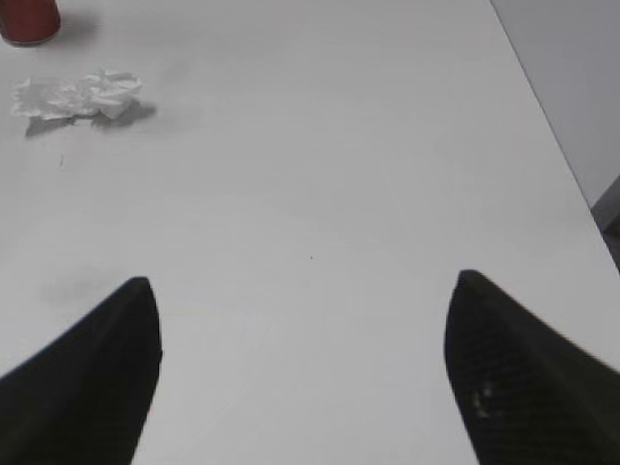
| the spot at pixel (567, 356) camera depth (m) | 0.086 |
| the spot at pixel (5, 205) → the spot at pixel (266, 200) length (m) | 0.182 |
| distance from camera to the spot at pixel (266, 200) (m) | 0.412 |
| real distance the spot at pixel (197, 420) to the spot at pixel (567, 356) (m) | 0.266 |
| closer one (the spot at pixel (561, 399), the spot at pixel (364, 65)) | spot at pixel (561, 399) |
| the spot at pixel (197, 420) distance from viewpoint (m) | 0.317 |
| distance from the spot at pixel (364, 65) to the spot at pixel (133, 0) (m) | 0.242 |
